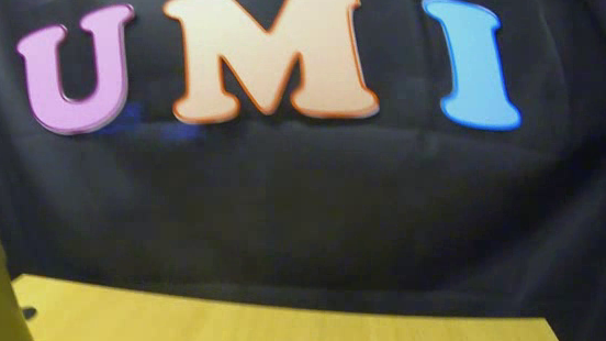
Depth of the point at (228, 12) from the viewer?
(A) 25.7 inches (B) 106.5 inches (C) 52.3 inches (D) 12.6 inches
(A) 25.7 inches
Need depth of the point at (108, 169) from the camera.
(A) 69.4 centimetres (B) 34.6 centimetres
(A) 69.4 centimetres
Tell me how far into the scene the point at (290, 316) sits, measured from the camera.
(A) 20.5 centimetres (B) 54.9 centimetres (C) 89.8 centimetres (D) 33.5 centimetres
(B) 54.9 centimetres
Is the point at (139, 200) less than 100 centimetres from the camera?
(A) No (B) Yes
(B) Yes
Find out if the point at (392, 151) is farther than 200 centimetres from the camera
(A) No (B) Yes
(A) No
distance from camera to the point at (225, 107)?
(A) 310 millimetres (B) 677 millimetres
(B) 677 millimetres
